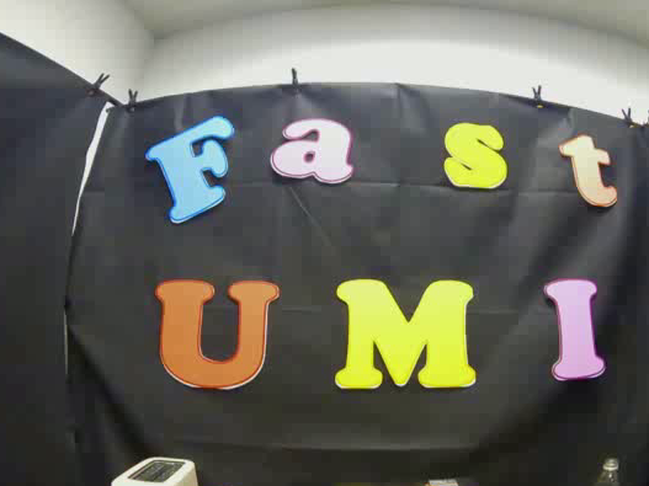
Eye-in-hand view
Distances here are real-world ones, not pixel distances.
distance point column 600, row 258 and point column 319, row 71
102.8 centimeters
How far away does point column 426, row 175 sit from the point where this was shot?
100.7 centimeters
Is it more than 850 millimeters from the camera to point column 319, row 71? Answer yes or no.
yes
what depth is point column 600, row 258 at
86.2 centimeters
